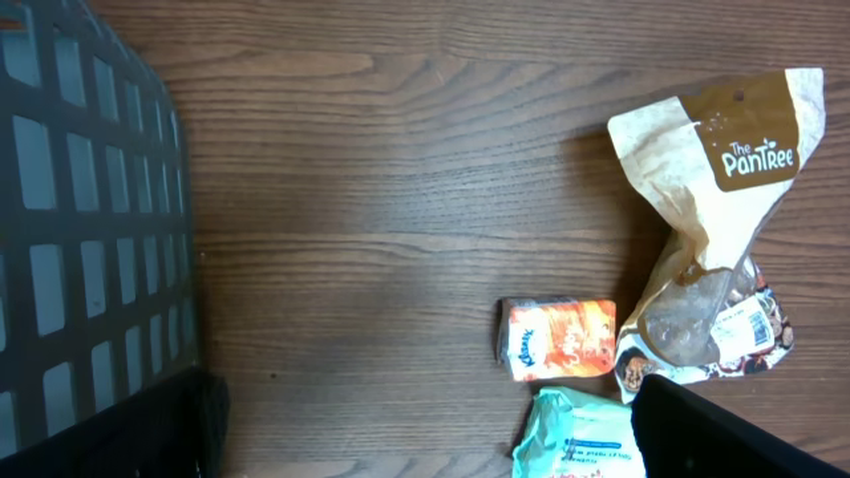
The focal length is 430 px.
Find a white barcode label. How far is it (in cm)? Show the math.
Pixel: (741, 332)
Edge pixels: (731, 307), (749, 353)
Span in the image = √((749 − 731)² + (353 − 307)²) = 49 px
Actual span ≈ 3.5 cm
Depth = focal length × actual span ÷ span in the image = 430 × 3.5 ÷ 49 = 30.7 cm
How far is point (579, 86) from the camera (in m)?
0.311
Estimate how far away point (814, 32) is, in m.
0.329
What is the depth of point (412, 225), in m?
0.303
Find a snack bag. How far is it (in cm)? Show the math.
Pixel: (555, 331)
Edge pixels: (498, 339), (614, 339)
Span in the image = 614 − 498 = 116 px
Actual span ≈ 7.9 cm
Depth = focal length × actual span ÷ span in the image = 430 × 7.9 ÷ 116 = 29.3 cm
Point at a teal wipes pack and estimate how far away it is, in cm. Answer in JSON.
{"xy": [577, 445], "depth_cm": 29.4}
